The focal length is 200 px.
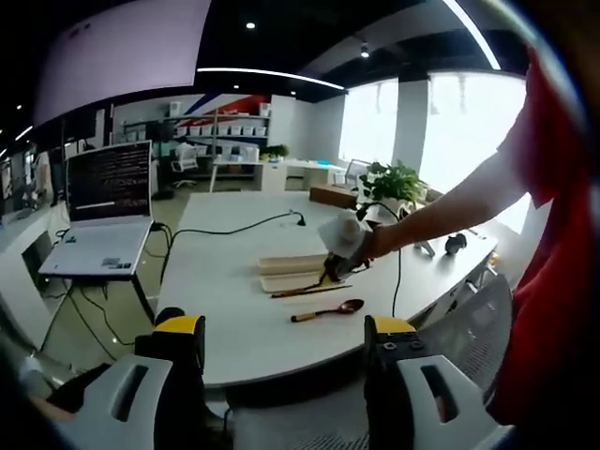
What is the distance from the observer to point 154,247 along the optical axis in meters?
2.064

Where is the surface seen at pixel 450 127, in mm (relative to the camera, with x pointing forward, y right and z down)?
(2051, 2436, -1524)

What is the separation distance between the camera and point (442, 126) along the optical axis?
7.192ft

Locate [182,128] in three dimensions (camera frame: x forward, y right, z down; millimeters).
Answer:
(4789, -3357, -2946)

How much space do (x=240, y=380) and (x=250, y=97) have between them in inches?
269.22

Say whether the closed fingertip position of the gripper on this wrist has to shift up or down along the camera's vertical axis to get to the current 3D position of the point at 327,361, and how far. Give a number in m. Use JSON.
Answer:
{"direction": "down", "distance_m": 0.213}

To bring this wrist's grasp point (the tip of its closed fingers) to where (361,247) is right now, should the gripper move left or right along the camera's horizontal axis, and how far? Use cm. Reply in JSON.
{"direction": "right", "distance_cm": 12.1}

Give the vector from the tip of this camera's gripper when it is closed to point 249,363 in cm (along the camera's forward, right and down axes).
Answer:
(16.7, -7.6, 19.8)

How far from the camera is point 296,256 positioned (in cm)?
65.7

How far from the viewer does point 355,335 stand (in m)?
0.374

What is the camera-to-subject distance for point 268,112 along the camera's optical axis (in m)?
5.624

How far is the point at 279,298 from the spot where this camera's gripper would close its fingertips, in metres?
0.368

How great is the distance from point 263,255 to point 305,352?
1.207ft

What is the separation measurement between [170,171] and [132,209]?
212.34 inches

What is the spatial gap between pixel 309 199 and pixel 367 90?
174.59 inches

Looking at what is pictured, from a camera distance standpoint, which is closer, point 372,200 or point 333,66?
point 372,200

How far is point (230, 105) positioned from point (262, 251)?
246.59 inches

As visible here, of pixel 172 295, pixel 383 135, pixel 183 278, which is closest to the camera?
pixel 172 295

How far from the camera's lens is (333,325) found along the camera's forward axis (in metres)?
0.399

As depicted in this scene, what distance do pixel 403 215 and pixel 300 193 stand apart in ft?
2.531

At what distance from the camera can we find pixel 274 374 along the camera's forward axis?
277mm

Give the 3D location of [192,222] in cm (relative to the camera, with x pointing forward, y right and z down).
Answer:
(80.1, -44.7, -1.6)

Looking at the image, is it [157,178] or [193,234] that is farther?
[157,178]

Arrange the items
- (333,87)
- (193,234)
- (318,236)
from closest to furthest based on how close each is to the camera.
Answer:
(193,234), (318,236), (333,87)

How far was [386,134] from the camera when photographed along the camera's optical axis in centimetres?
354.1

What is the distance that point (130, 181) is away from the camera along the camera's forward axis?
1.468 feet
